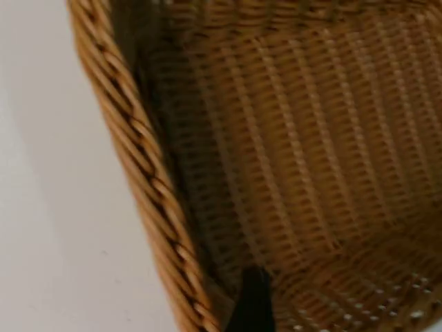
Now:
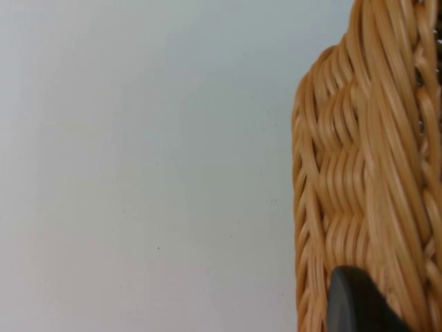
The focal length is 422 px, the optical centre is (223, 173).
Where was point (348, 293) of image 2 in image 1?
on the gripper
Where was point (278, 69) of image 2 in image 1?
out of view
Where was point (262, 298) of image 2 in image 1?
[105, 186]
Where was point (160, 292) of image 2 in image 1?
out of view
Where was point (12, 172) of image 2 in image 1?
out of view
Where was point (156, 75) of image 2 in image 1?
out of view
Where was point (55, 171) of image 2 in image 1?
out of view
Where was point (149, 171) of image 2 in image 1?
out of view
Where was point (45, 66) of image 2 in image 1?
out of view
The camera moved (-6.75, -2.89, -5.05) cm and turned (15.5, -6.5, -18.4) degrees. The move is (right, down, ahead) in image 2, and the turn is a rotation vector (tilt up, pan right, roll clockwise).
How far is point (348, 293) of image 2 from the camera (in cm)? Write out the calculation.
Same point in image 1: it moves with the camera, so can't triangulate
Depth by eye ~ 9.8 cm
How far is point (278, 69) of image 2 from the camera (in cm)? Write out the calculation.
Same point in image 1: out of view, so can't triangulate
Depth by eye ~ 31.5 cm
